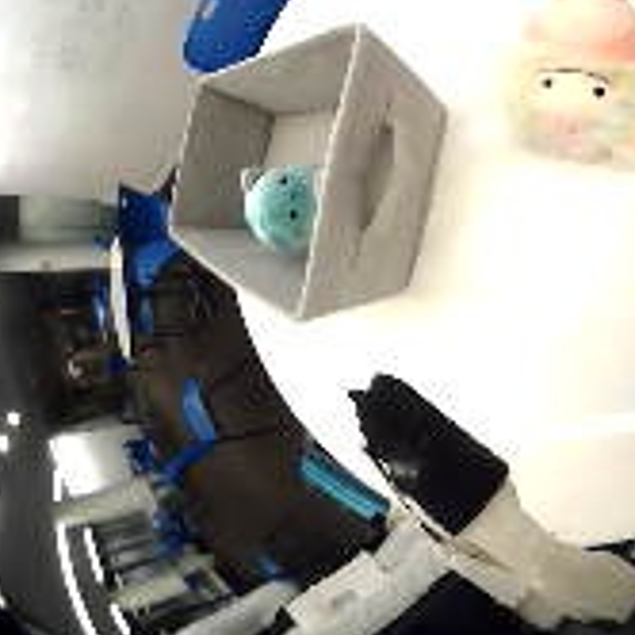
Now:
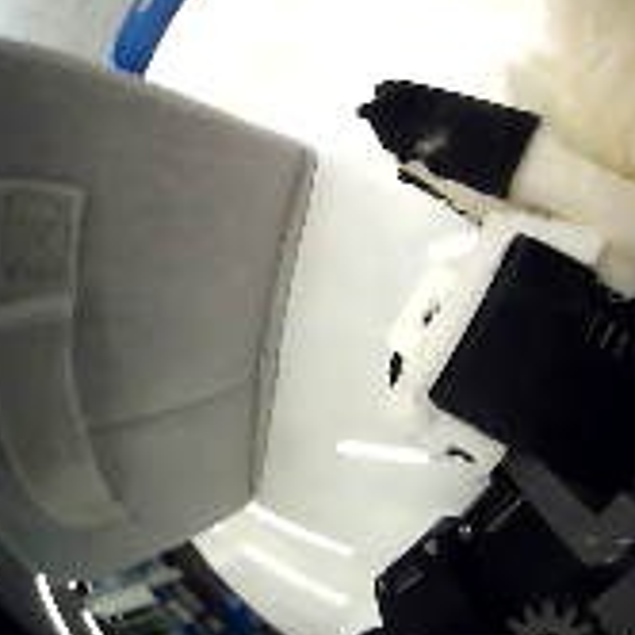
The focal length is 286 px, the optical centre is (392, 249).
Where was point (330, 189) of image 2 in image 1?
[459, 119]
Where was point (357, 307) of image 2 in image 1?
[475, 157]
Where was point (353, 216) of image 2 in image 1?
[471, 127]
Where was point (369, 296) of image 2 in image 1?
[479, 152]
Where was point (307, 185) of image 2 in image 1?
[448, 119]
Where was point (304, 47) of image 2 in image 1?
[433, 63]
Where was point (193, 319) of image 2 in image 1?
[420, 157]
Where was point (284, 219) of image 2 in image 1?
[441, 131]
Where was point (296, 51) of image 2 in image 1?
[429, 64]
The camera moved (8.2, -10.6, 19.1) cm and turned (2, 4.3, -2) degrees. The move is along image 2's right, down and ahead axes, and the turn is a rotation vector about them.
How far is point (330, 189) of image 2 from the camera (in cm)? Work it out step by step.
Same point in image 1: (459, 119)
Lens distortion: too large to triangulate
Depth ≈ 11.5 cm
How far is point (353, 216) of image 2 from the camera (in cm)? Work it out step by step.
Same point in image 1: (471, 127)
Lens distortion: too large to triangulate
Depth ≈ 10.9 cm
